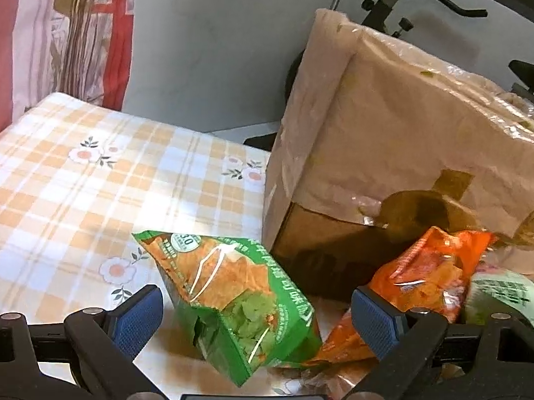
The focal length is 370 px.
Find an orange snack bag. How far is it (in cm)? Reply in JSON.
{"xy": [423, 279], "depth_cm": 21.0}
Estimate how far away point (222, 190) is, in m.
0.43
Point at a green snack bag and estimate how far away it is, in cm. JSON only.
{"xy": [243, 299], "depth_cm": 21.9}
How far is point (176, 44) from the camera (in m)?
1.18
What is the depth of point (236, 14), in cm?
127.1
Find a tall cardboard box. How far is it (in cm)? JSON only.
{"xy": [413, 154], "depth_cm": 23.7}
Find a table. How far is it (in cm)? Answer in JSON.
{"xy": [28, 188], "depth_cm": 33.3}
